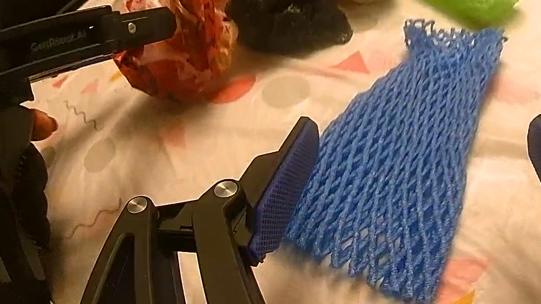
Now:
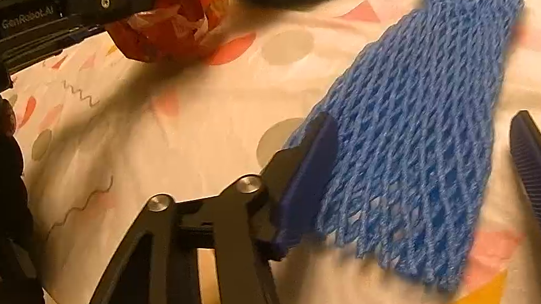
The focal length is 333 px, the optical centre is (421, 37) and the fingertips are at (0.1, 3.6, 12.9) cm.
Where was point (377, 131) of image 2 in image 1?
[366, 171]
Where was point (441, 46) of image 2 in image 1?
[424, 100]
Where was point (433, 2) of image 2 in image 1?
[419, 58]
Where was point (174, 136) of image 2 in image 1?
[181, 167]
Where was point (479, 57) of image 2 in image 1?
[456, 110]
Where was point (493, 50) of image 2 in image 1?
[469, 104]
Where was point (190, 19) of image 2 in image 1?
[197, 68]
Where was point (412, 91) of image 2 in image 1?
[398, 138]
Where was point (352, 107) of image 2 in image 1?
[344, 146]
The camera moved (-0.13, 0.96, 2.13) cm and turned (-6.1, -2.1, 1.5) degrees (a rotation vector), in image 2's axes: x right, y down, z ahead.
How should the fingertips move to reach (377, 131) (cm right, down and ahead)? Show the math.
Match in image 1: (366, 171)
Lens distortion: small
With the camera's turn undone = (366, 171) rotated by (6.1, 2.1, -1.5) degrees = (383, 132)
Shift in x = 383 - 377 = 6 px, too small to triangulate
Depth: about 12.1 cm
Right of the camera = (x - centre x) * depth / focal length = (377 - 421) * 12.1 / 333 = -1.6 cm
Down from the camera = (y - centre y) * depth / focal length = (131 - 37) * 12.1 / 333 = 3.4 cm
Offset = (right, down, depth) - fingertips = (-1.6, 3.4, 12.1) - (0.1, 3.6, 12.9) = (-1.7, -0.2, -0.8) cm
Is that point where the fingertips would close? yes
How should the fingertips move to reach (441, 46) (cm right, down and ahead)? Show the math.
Match in image 1: (424, 100)
Lens distortion: small
With the camera's turn undone = (424, 100) rotated by (6.1, 2.1, -1.5) degrees = (437, 64)
Shift in y = 64 - 46 = 18 px
Pixels from centre = 64 - 37 = 27 px
Depth = (focal length * move down - pixels from centre * move ahead) / shift = (333 * 0.96 - 27 * 2.13) / 18 = (319.68 - 57.51) / 18 = 262.17 / 18 = 14.6 cm
Right of the camera = (x - centre x) * depth / focal length = (441 - 421) * 14.6 / 333 = 0.9 cm
Down from the camera = (y - centre y) * depth / focal length = (46 - 37) * 14.6 / 333 = 0.4 cm
Offset = (right, down, depth) - fingertips = (0.9, 0.4, 14.6) - (0.1, 3.6, 12.9) = (0.8, -3.2, 1.7) cm
Is that point where the fingertips would close? no
